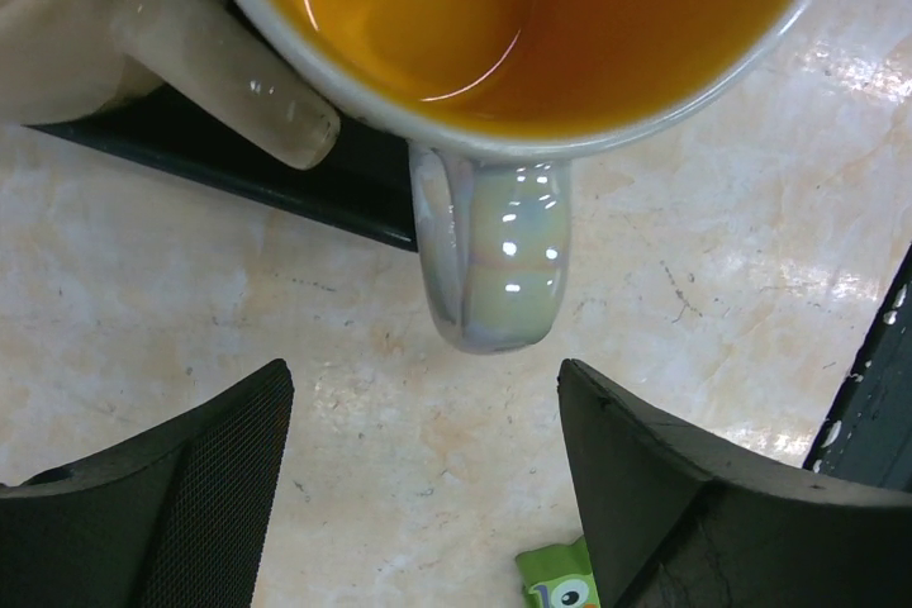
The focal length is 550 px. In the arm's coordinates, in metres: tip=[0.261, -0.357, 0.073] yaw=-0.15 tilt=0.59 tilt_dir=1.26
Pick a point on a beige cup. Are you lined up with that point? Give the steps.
Beige cup: pixel (29, 62)
Spot straight below the gripper: (408, 313)
Error right in the image: about -0.071 m
Error up in the image: about 0.074 m
Image right, in the arm's axes = (cos(yaw), sin(yaw)) = (cos(-0.15), sin(-0.15)) = (0.989, -0.149)
Image up, in the arm's axes = (-sin(yaw), cos(yaw)) = (0.149, 0.989)
Move = error right * image right + error up * image up = -0.071 * (0.989, -0.149) + 0.074 * (0.149, 0.989) = (-0.059, 0.084) m
New position = tip + move = (0.261, -0.357) + (-0.059, 0.084) = (0.202, -0.273) m
Length of the move = sqrt((-0.059)^2 + 0.084^2) = 0.103 m
Lined up (within 0.02 m)? 0.103 >= 0.02, so no
